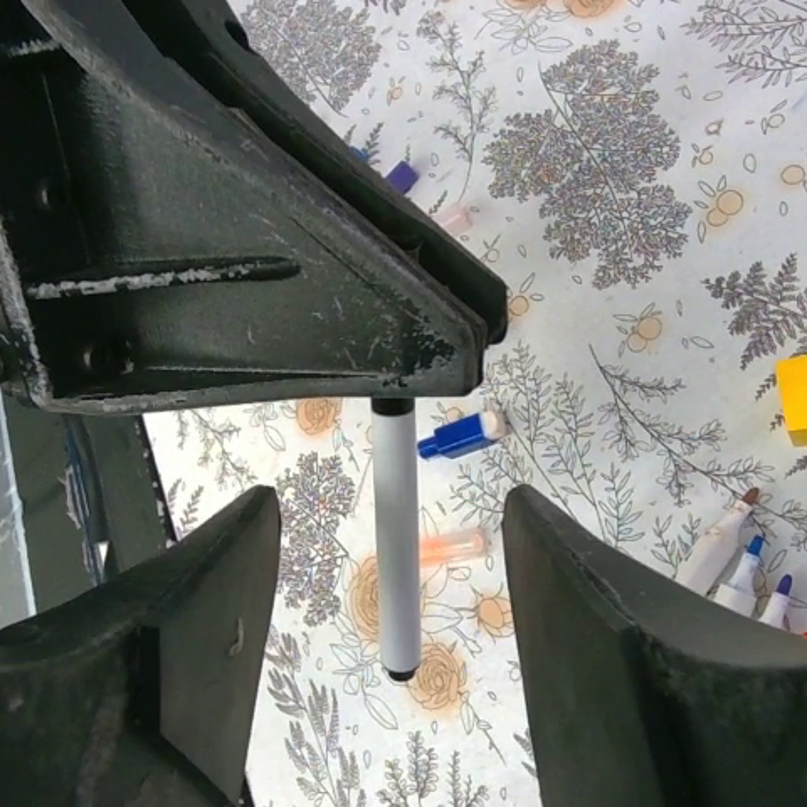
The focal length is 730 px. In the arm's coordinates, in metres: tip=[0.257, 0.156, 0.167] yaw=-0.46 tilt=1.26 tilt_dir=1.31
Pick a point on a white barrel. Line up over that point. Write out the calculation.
White barrel: pixel (395, 555)
Spot straight below the gripper: (389, 501)
Gap right in the picture ≈ -0.004 m
Gap up in the picture ≈ -0.010 m
Picture right, in the arm's axes = (cos(yaw), sin(yaw)) = (cos(-0.46), sin(-0.46)) = (0.896, -0.444)
Picture up, in the arm's axes = (-sin(yaw), cos(yaw)) = (0.444, 0.896)
Move = gap right * picture right + gap up * picture up = -0.004 * (0.896, -0.444) + (-0.010) * (0.444, 0.896) = (-0.008, -0.007) m
Target = tip + move = (0.257, 0.156) + (-0.008, -0.007) = (0.249, 0.149) m
Distance to move = sqrt((-0.008)^2 + (-0.007)^2) = 0.011 m
Lined up already (within 0.02 m)? 0.011 < 0.02, so yes
